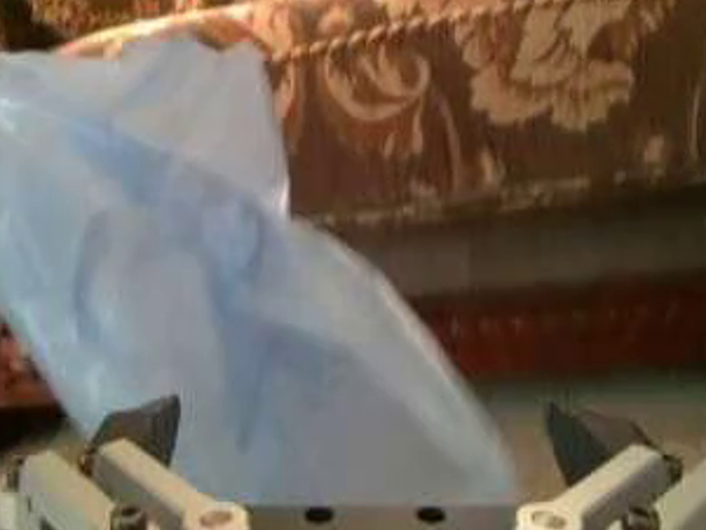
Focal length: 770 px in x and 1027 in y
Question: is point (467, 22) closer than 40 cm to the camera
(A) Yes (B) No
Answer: B

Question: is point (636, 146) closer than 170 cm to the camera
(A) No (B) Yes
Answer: B

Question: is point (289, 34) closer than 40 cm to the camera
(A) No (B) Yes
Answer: A

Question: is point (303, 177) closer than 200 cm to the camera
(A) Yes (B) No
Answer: A

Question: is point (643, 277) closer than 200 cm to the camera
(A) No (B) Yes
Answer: B

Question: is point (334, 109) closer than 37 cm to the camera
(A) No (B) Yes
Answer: A

